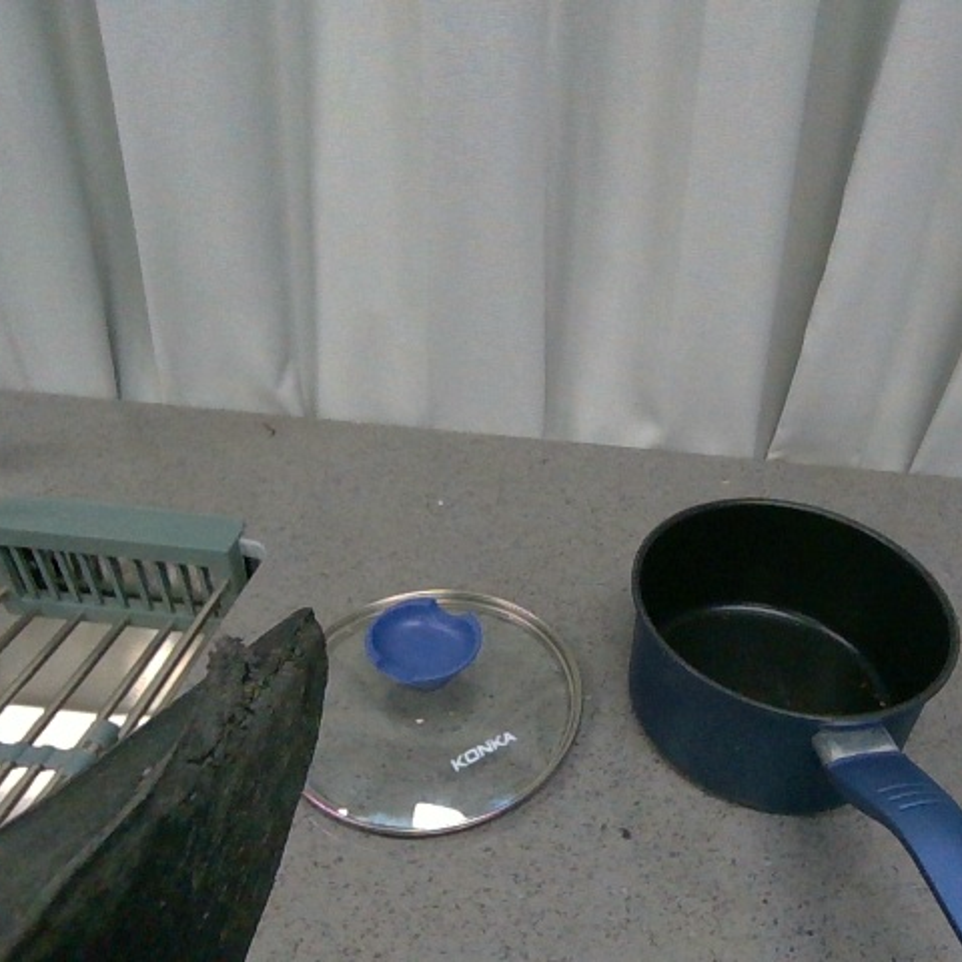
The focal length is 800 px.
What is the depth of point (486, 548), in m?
0.582
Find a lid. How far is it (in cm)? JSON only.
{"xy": [465, 702], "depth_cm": 45.9}
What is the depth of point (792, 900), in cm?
37.1
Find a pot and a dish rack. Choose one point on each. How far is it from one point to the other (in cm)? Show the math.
Pot: at (794, 640), depth ≈ 51.1 cm
Dish rack: at (83, 612), depth ≈ 60.0 cm
Difference in the image plane ≈ 51.3 cm
Depth difference = 60.0 − 51.1 = 8.9 cm
Distance = √(difference in the image plane² + depth difference²) = √(51.3² + 8.9²) = 52.1 cm
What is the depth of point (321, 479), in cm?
64.3
